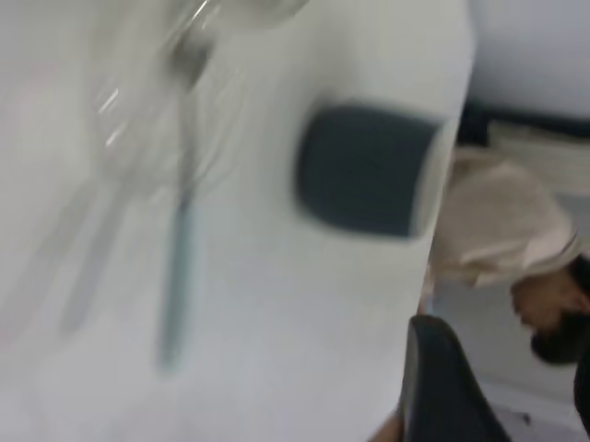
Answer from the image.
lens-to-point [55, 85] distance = 20.1 centimetres
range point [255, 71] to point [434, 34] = 40.4 centimetres
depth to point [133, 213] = 25.3 centimetres
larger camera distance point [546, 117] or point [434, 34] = Point [546, 117]
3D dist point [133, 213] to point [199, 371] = 12.4 centimetres
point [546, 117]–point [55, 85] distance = 123.2 centimetres
